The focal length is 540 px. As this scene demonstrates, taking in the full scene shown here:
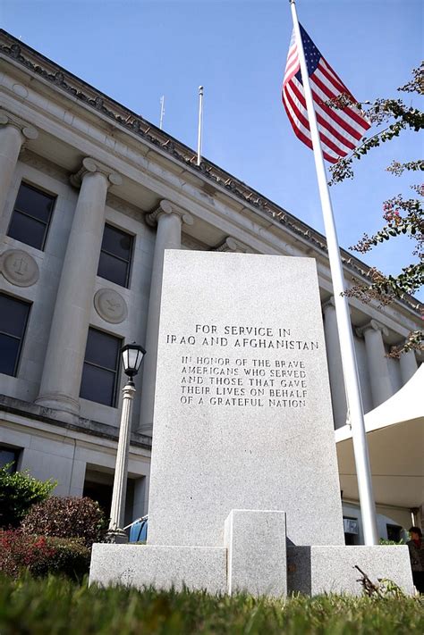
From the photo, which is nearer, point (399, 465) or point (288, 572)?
point (288, 572)

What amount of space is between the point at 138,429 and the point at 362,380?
18.6 m

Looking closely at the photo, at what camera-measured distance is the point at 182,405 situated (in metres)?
6.76

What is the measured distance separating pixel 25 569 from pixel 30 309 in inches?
744

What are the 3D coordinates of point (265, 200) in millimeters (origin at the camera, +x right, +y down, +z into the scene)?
(3258, -7174, 32844)

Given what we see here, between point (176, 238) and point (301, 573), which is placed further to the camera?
point (176, 238)

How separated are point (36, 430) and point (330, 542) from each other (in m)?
12.8

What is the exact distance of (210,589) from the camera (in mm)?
5203

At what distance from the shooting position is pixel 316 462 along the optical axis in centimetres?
668

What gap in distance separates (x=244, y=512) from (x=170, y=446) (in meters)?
1.48

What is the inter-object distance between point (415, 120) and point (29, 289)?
641 inches

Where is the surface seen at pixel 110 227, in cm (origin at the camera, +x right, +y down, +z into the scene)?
(-496, -441, 2620)

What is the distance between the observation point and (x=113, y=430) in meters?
19.2

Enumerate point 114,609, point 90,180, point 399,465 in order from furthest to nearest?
point 90,180
point 399,465
point 114,609

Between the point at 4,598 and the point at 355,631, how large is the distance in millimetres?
1218

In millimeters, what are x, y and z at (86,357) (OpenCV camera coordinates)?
(-5172, 1657, 22078)

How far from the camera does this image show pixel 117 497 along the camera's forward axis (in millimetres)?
10383

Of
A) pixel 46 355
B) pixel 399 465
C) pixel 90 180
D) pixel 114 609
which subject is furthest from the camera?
pixel 90 180

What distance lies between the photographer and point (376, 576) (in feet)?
17.7

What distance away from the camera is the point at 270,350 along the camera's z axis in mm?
7266

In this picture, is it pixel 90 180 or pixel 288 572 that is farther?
pixel 90 180

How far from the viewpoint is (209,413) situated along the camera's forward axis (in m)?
6.75

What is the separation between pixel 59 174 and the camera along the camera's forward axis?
24672 mm
